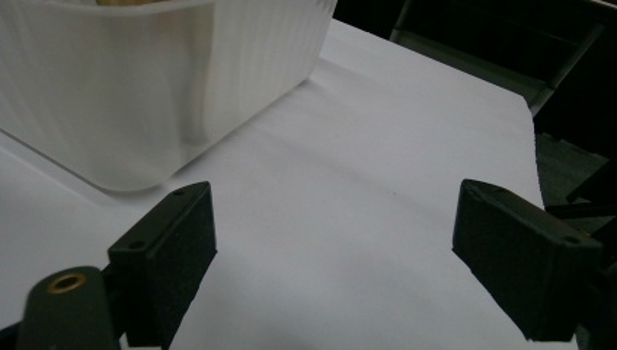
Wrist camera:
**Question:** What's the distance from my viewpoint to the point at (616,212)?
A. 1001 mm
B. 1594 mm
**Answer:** A.

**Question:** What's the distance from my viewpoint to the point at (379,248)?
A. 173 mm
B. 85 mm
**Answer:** A.

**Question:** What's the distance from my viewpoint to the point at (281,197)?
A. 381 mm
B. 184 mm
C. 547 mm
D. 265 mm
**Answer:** B.

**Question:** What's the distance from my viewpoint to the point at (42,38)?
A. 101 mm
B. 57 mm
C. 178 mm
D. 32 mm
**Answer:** A.

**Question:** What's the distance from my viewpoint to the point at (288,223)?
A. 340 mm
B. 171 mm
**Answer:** B.

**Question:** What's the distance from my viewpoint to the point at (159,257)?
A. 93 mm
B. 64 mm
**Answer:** B.

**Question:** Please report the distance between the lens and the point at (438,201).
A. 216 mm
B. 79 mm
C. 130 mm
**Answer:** A.

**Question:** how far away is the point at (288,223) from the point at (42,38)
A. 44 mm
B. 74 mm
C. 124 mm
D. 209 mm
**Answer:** C.

